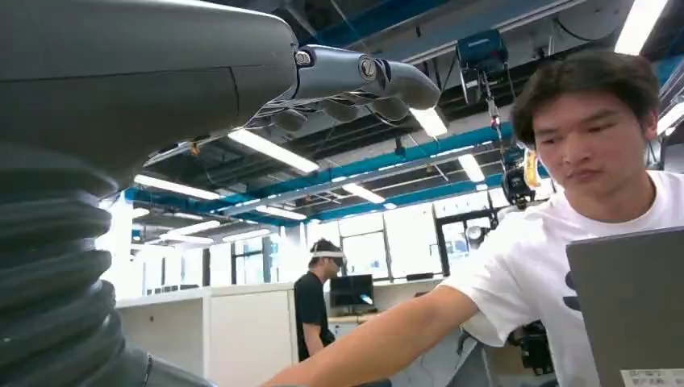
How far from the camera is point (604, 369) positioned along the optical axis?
0.816ft

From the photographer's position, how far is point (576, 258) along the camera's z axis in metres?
0.25
